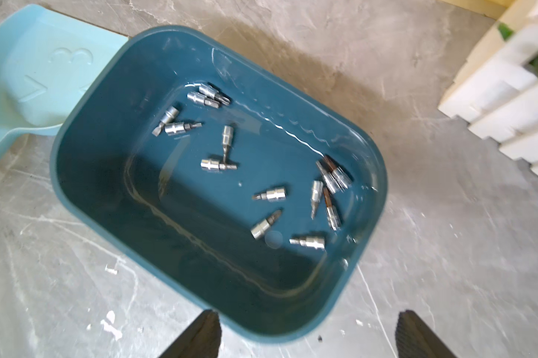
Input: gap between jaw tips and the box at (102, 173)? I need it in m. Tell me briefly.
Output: Measured from the fingertips, the box is 0.247 m away.
